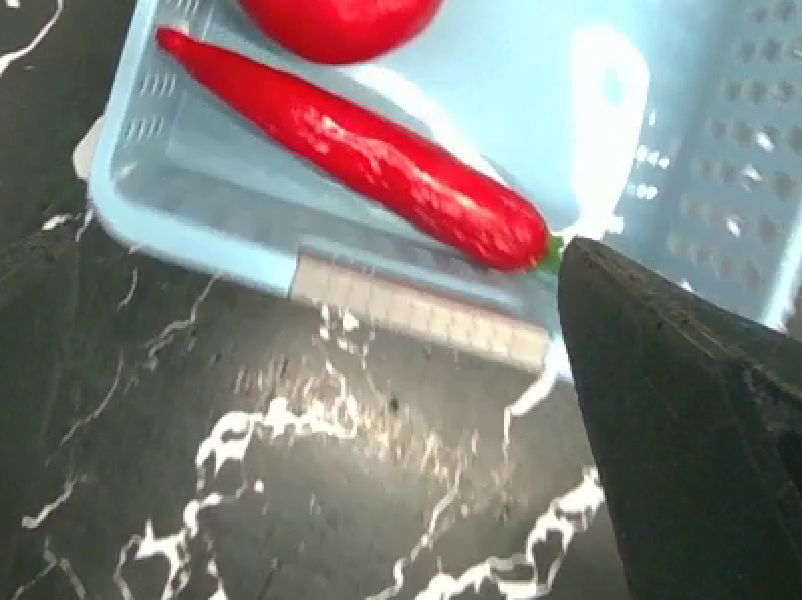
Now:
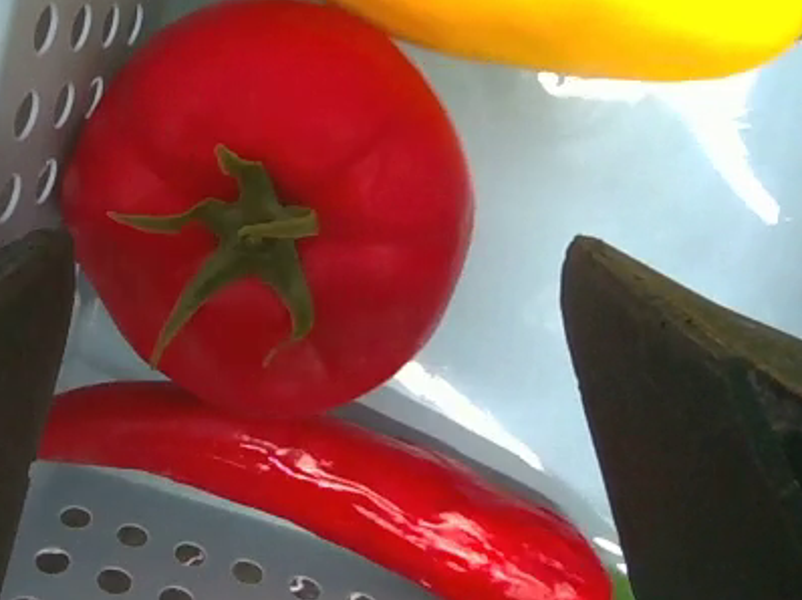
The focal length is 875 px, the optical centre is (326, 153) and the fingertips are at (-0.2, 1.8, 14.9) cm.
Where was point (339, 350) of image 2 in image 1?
[384, 3]
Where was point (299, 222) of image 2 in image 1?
out of view
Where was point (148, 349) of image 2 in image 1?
out of view
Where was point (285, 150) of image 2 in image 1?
out of view
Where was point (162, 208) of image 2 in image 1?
out of view
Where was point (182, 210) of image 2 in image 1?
out of view
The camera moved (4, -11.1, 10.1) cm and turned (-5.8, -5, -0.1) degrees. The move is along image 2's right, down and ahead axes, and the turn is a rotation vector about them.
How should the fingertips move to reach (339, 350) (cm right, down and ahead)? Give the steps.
Match in image 1: (384, 3)
Lens distortion: small
Corrected for the turn = (384, 3) rotated by (5.8, 5, 0.1) degrees = (464, -92)
Disparity in y = -92 - 350 = -442 px
Pixels from centre = -92 - 153 = -245 px
Depth = (focal length * move down - pixels from centre * move ahead) / disparity = (875 * (-11.1) - (-245) * 10.1) / (-442) = (-9712.5 - (-2474.5)) / (-442) = -7238 / (-442) = 16.4 cm
Right of the camera = (x - centre x) * depth / focal length = (339 - 326) * 16.4 / 875 = 0.2 cm
Down from the camera = (y - centre y) * depth / focal length = (350 - 153) * 16.4 / 875 = 3.7 cm
From the fingertips = (right, down, depth) - fingertips = (0.2, 3.7, 16.4) - (-0.2, 1.8, 14.9) = (0.4, 1.9, 1.5) cm
If I closed now, would that point be between the fingertips? no
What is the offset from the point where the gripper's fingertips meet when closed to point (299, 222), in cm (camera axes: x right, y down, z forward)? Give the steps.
Match in image 1: out of view, so can't triangulate
Estimated depth ~ 14.8 cm
Right of the camera = (x - centre x) * depth / focal length = (299 - 326) * 14.8 / 875 = -0.5 cm
Down from the camera = (y - centre y) * depth / focal length = (222 - 153) * 14.8 / 875 = 1.2 cm
From the fingertips = (right, down, depth) - fingertips = (-0.5, 1.2, 14.8) - (-0.2, 1.8, 14.9) = (-0.3, -0.6, -0.1) cm
If I closed now, would that point be between the fingertips? yes
